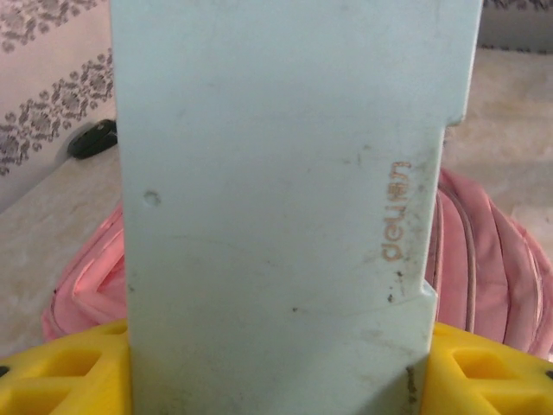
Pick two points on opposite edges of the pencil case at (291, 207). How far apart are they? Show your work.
Physical size ≈ 5.8 cm
Edges: (123, 207), (434, 207)
Size in the image = 434 − 123 = 311 px
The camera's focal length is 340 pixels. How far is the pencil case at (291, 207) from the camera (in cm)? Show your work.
Distance = focal length × physical size / size in the image = 340 × 5.8 / 311 = 6.3 cm
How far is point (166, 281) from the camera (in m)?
0.065
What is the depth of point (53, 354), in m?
0.068
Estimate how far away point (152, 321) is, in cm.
6.7
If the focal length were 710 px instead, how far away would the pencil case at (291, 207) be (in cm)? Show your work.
Distance = focal length × physical size / size in the image = 710 × 5.8 / 311 = 13.2 cm
